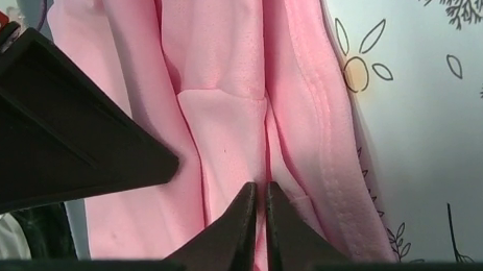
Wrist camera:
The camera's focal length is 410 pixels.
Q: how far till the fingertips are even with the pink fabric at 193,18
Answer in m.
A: about 0.057 m
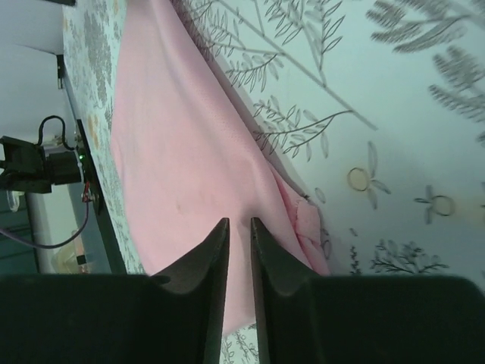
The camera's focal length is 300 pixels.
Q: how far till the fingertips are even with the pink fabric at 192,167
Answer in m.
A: about 0.050 m
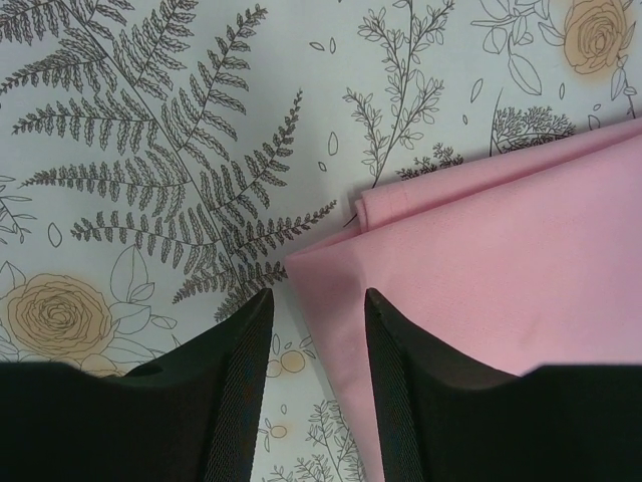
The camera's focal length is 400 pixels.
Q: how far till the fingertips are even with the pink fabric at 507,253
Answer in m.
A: about 0.019 m
